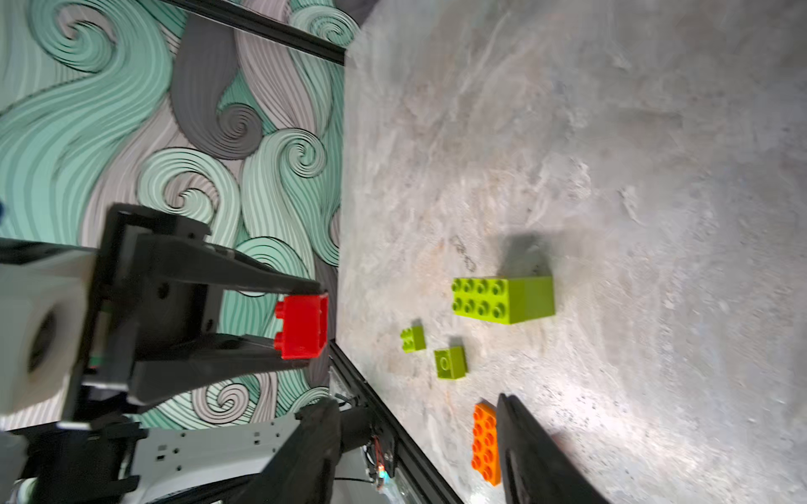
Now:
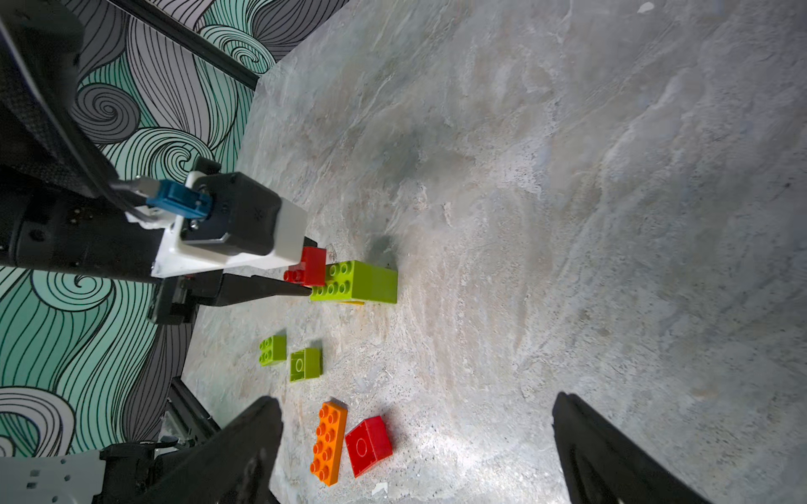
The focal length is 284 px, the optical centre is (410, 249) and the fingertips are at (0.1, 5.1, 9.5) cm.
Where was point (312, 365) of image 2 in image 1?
[457, 365]
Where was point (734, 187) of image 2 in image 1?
out of view
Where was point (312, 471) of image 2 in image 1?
[473, 466]
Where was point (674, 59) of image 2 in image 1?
out of view
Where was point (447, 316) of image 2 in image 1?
[640, 345]
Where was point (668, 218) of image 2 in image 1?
out of view
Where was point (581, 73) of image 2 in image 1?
out of view
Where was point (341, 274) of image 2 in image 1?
[491, 294]
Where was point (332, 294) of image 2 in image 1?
[483, 316]
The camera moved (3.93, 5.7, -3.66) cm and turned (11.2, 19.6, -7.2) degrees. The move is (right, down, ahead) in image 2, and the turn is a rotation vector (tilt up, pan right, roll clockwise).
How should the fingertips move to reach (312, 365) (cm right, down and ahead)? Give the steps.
Match in image 1: (457, 365)
Lens distortion: small
With the camera's turn undone = (457, 365) rotated by (-11.2, -19.6, 7.2) degrees = (338, 438)
Disparity in y = 438 - 365 = 73 px
Pixels from centre = 438 - 249 = 189 px
Depth = (focal length * move down - pixels from centre * move ahead) / disparity = (284 * 5.7 - 189 * (-3.66)) / 73 = (1618.8 - (-691.74)) / 73 = 2310.54 / 73 = 31.7 cm
Right of the camera ≈ -11.0 cm
Down from the camera ≈ 12.1 cm
Offset = (right, down, depth) - fingertips = (-11.0, 12.1, 31.7) - (0.1, 5.1, 9.5) = (-11.1, 7.0, 22.2) cm
Between the fingers? no
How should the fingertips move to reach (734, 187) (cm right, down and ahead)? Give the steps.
Match in image 1: out of view, so can't triangulate
Depth by eye ≈ 14.9 cm
Right of the camera ≈ 17.0 cm
Down from the camera ≈ -3.0 cm
Offset = (right, down, depth) - fingertips = (17.0, -3.0, 14.9) - (0.1, 5.1, 9.5) = (16.9, -8.1, 5.4) cm
Between the fingers? no
